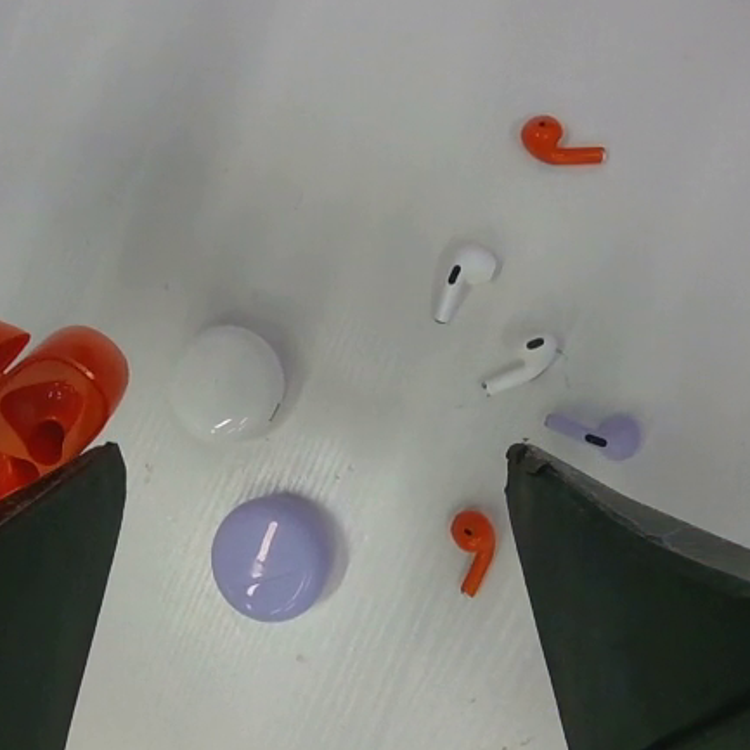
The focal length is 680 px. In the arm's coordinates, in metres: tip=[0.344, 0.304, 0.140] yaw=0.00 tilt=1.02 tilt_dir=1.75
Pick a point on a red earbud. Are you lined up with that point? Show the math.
Red earbud: at (473, 534)
Where the gripper would land if lowered straight down: (402, 455)
Gap right in the image ≈ 0.028 m
Gap up in the image ≈ -0.030 m
Image right, in the arm's axes = (cos(yaw), sin(yaw)) = (cos(0.00), sin(0.00)) = (1.000, 0.000)
Image up, in the arm's axes = (-sin(yaw), cos(yaw)) = (0.000, 1.000)
Move = gap right × image right + gap up × image up = 0.028 × (1.000, 0.000) + (-0.030) × (0.000, 1.000) = (0.028, -0.030) m
Goal = tip + move = (0.344, 0.304) + (0.028, -0.030) = (0.372, 0.274) m
Distance to move = √(0.028² + (-0.030)²) = 0.041 m
Lined up (within 0.02 m)? 0.041 ≥ 0.02, so no
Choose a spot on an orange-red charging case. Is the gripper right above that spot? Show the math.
Orange-red charging case: at (7, 426)
Where the gripper would land if lowered straight down: (402, 455)
Gap right in the image ≈ -0.049 m
Gap up in the image ≈ 0.006 m
Image right, in the arm's axes = (cos(yaw), sin(yaw)) = (cos(0.00), sin(0.00)) = (1.000, 0.000)
Image up, in the arm's axes = (-sin(yaw), cos(yaw)) = (0.000, 1.000)
Move = gap right × image right + gap up × image up = -0.049 × (1.000, 0.000) + 0.006 × (0.000, 1.000) = (-0.049, 0.006) m
Goal = tip + move = (0.344, 0.304) + (-0.049, 0.006) = (0.295, 0.310) m
Distance to move = √((-0.049)² + 0.006²) = 0.049 m
Lined up (within 0.02 m)? 0.049 ≥ 0.02, so no
